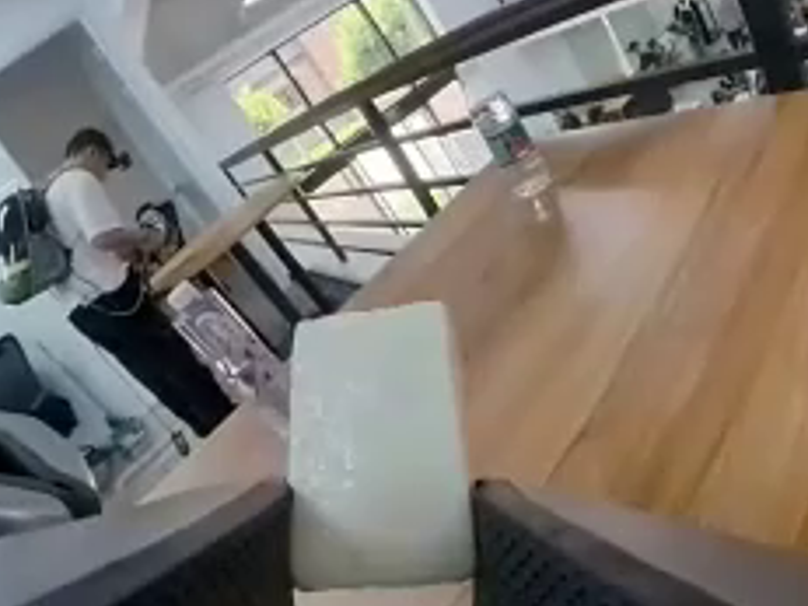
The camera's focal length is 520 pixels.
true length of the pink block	Not in the image
